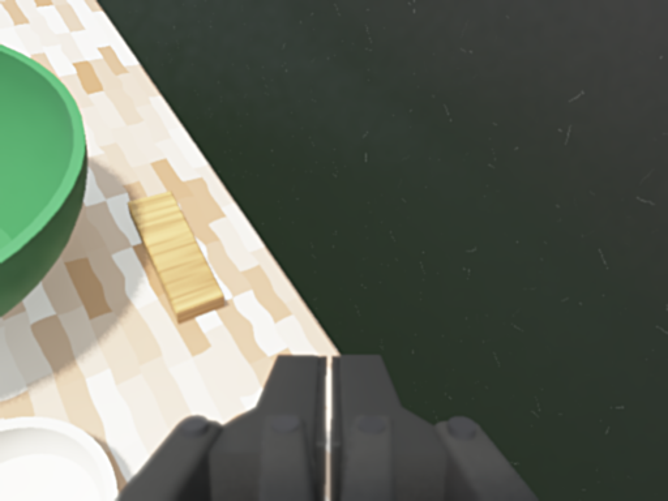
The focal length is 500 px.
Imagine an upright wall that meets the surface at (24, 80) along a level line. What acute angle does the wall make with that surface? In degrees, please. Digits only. 8
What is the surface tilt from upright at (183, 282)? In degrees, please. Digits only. 90
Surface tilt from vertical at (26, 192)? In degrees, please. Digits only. 40
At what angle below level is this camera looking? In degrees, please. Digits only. 52
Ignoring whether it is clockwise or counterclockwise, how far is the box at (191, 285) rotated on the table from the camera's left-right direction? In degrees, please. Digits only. 60
